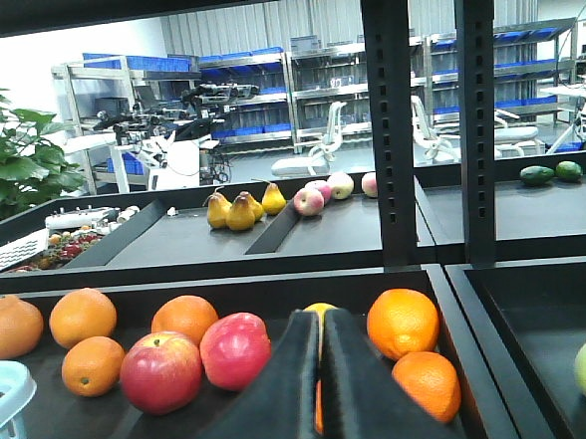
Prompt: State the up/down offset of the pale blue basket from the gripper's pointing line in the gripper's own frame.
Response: Down: 19.8 centimeters

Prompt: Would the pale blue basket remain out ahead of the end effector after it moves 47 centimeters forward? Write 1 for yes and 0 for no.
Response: 0

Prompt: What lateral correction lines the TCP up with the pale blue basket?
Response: Left: 24.5 centimeters

